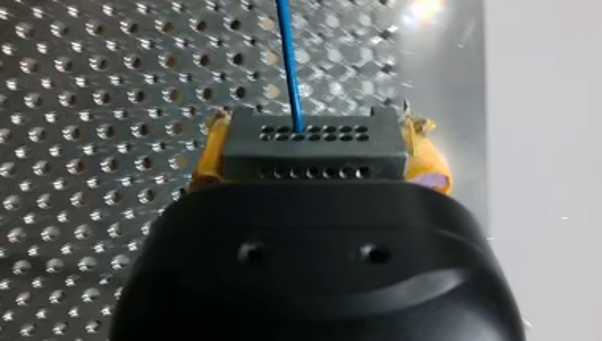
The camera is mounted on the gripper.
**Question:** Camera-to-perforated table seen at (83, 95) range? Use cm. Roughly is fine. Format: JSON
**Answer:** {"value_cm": 28}

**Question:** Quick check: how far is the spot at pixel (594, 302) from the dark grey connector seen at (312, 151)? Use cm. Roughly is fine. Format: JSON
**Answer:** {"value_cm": 30}

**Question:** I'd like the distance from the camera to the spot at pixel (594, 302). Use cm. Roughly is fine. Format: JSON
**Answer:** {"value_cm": 33}

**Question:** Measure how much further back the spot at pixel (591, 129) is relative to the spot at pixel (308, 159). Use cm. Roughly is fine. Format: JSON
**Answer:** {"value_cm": 19}

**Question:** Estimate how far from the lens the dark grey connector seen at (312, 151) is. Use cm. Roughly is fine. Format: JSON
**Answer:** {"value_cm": 12}

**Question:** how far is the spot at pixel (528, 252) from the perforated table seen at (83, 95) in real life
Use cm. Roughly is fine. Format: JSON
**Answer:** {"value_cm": 30}

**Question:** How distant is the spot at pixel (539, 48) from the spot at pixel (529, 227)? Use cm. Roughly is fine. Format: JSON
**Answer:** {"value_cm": 11}

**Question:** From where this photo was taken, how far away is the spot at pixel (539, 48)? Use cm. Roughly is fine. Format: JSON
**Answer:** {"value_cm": 30}

